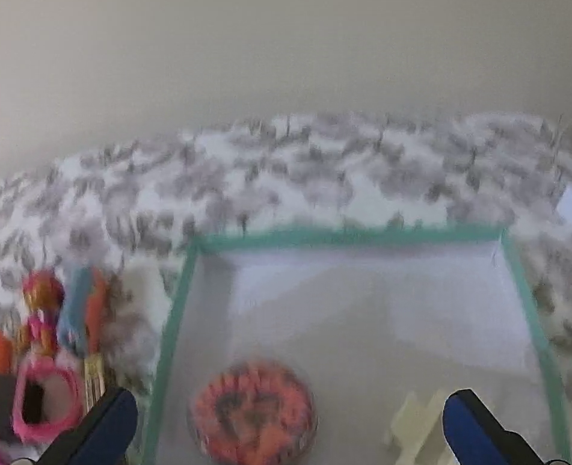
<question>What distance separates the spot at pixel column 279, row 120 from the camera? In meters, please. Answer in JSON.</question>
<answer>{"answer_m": 0.427}</answer>
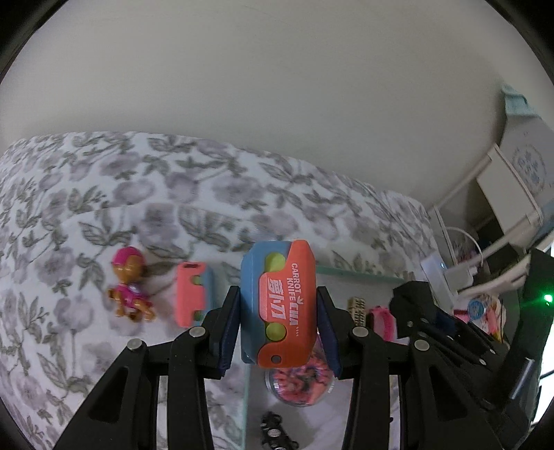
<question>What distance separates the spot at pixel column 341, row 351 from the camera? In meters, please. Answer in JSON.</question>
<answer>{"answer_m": 0.068}</answer>
